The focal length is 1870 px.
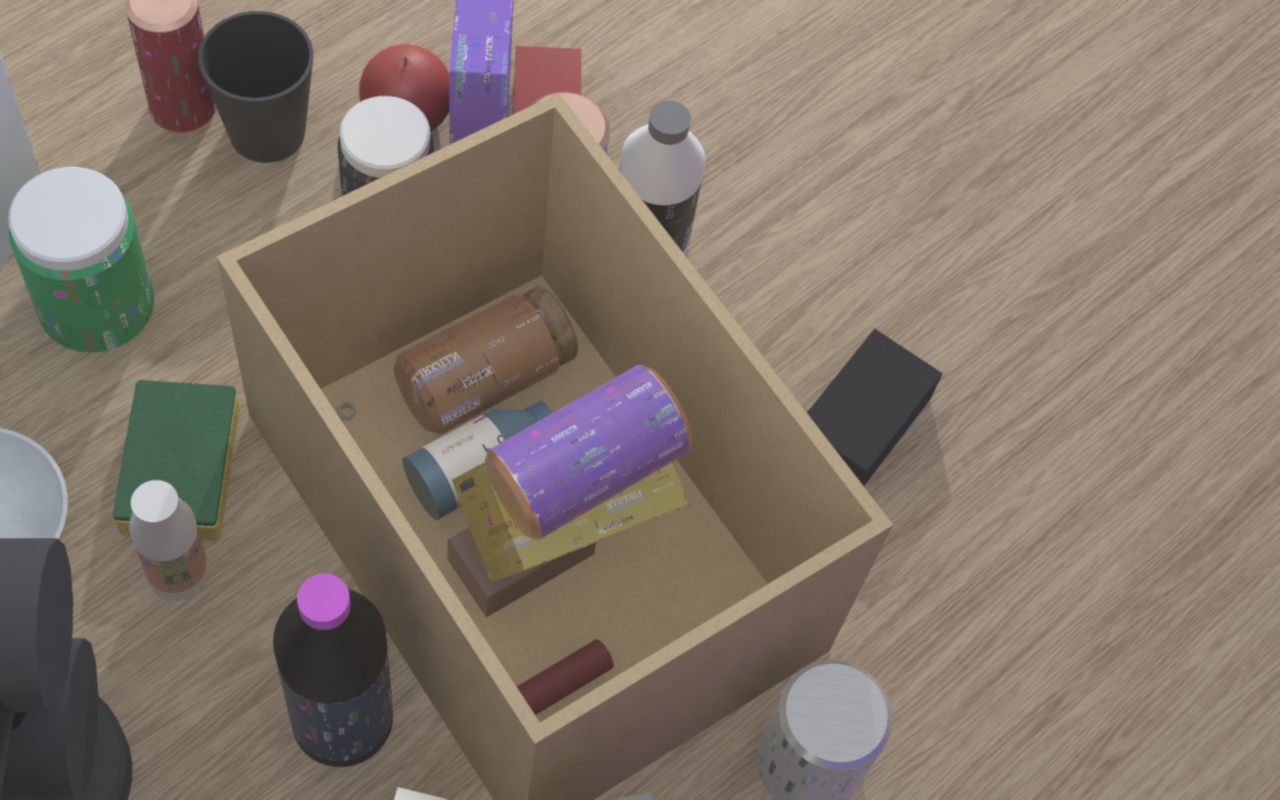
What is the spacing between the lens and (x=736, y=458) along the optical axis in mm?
1297

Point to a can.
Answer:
[824,733]

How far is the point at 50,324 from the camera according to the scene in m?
1.38

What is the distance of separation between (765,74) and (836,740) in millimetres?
627

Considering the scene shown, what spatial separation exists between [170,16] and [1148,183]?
800 millimetres

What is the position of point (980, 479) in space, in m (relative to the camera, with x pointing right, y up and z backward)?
(0.258, -0.060, -1.420)

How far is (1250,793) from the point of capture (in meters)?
1.32

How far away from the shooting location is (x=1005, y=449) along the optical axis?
1434 millimetres

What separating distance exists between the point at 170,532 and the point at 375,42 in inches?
20.26

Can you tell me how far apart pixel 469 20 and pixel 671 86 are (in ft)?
0.86

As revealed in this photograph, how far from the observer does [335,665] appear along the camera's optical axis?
1126 millimetres

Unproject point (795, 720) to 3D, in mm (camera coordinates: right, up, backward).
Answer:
(100, -205, -1201)

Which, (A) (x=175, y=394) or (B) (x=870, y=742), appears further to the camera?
(A) (x=175, y=394)

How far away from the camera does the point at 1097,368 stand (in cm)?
147.6

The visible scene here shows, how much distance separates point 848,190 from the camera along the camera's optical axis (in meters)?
1.54

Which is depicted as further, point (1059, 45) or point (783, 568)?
point (1059, 45)

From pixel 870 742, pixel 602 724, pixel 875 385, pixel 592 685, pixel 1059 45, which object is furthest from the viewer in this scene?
pixel 1059 45

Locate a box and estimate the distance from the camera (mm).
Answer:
[873, 402], 1393 mm

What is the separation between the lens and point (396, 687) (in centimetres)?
130.2
